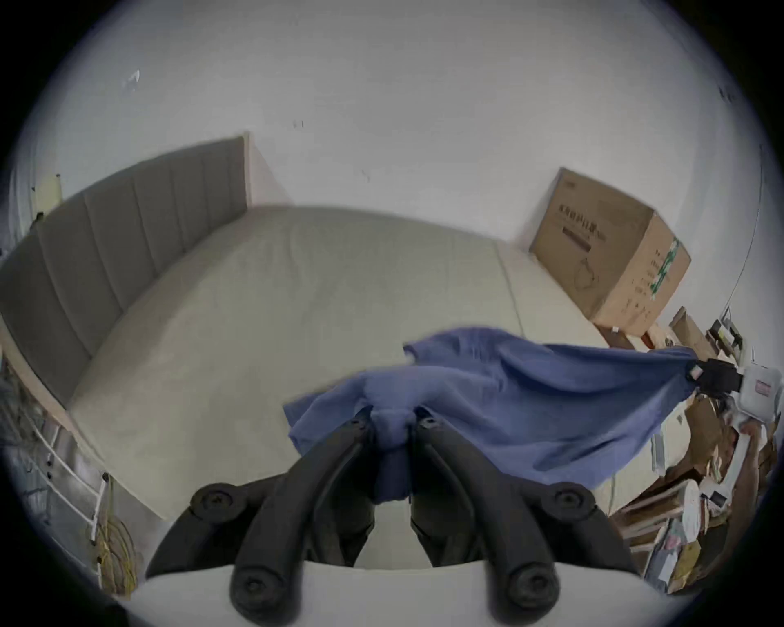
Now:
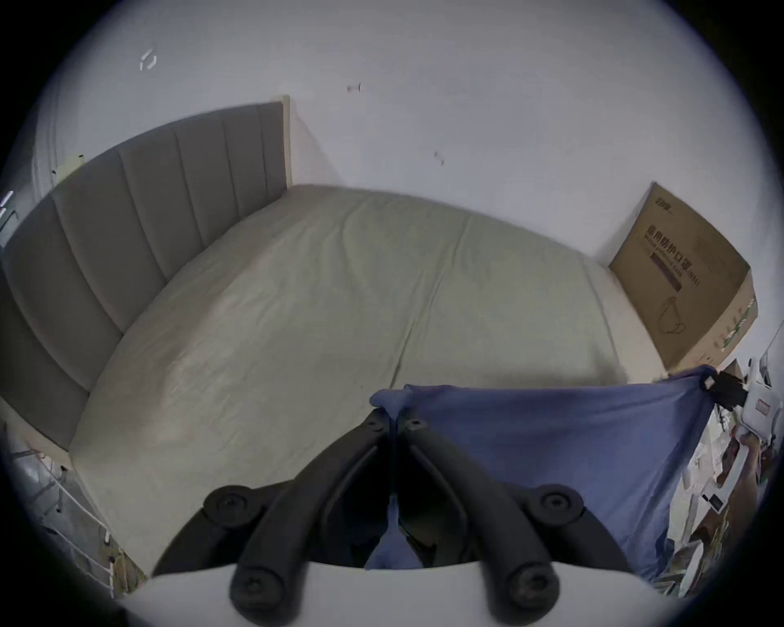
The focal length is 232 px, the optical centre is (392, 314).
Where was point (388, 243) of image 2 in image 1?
[322, 241]
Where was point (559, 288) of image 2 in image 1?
[463, 263]
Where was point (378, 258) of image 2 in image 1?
[313, 251]
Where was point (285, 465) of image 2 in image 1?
[244, 364]
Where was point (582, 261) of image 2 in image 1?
[497, 246]
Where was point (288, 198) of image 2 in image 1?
[248, 215]
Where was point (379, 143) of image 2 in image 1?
[319, 168]
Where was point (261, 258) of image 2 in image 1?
[230, 256]
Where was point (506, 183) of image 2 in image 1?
[423, 190]
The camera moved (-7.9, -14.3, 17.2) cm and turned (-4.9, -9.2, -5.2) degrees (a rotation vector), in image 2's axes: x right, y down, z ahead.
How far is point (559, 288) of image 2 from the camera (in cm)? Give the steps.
Match in image 1: (463, 263)
Lens distortion: too large to triangulate
Depth ≈ 53.4 cm
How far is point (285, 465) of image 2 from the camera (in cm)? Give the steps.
Match in image 1: (244, 364)
Lens distortion: too large to triangulate
Depth ≈ 21.5 cm
